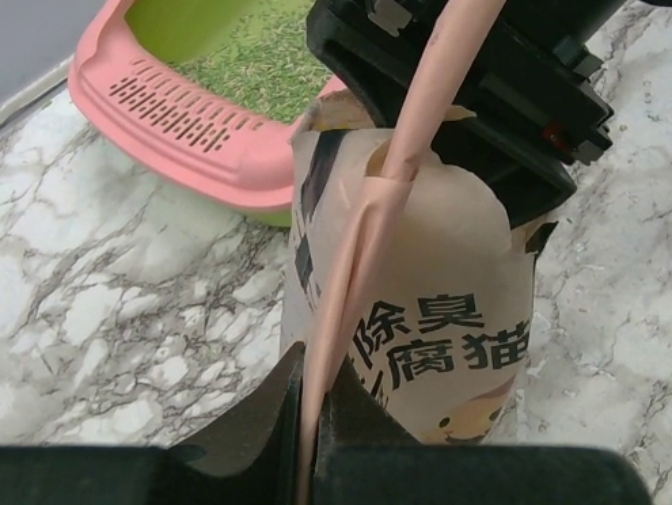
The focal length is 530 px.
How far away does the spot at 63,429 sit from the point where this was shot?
~39.6 centimetres
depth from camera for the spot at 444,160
~18.1 centimetres
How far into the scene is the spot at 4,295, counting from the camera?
~46.4 centimetres
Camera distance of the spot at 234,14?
~55.4 centimetres
